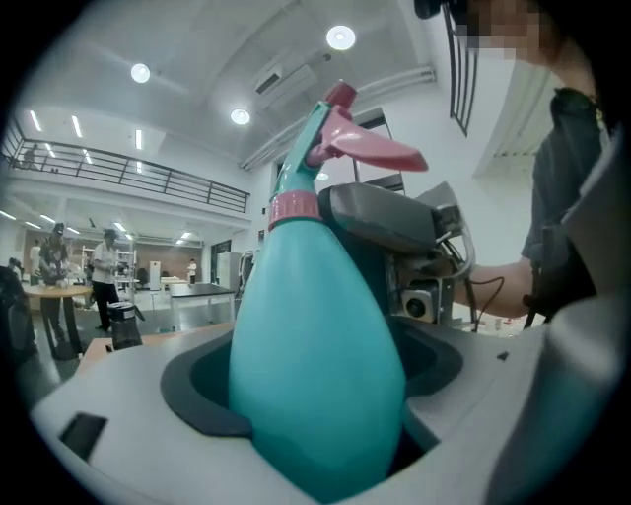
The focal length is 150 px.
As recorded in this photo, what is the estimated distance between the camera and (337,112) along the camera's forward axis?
82mm

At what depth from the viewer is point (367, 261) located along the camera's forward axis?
0.320 feet

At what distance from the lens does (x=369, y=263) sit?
0.321 feet

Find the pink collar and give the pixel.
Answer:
[294,209]
